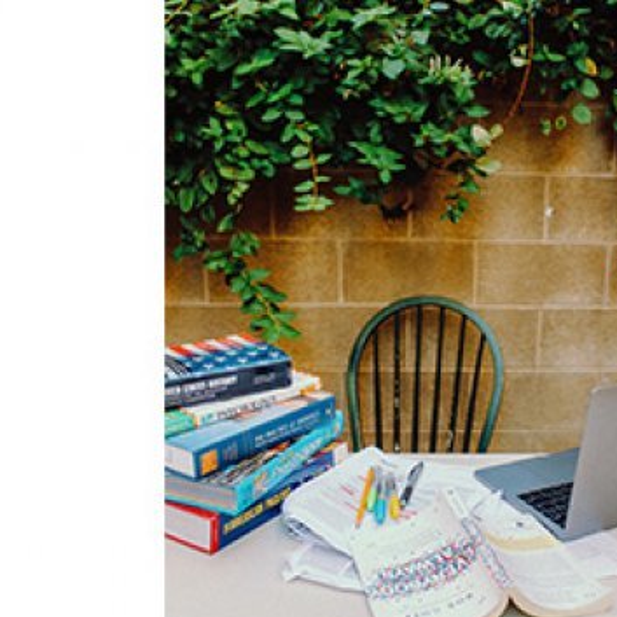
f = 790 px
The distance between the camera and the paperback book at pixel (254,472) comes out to nine hundred sixty millimetres.
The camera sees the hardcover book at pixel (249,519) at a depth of nine hundred fifty-nine millimetres.
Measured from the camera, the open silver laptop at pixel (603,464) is nine hundred twenty-six millimetres away.
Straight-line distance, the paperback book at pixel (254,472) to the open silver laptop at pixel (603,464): four hundred twenty millimetres.
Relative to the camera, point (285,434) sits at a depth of one thousand forty-three millimetres.
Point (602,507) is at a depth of nine hundred sixty millimetres.
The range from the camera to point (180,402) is nine hundred eighty-five millimetres.
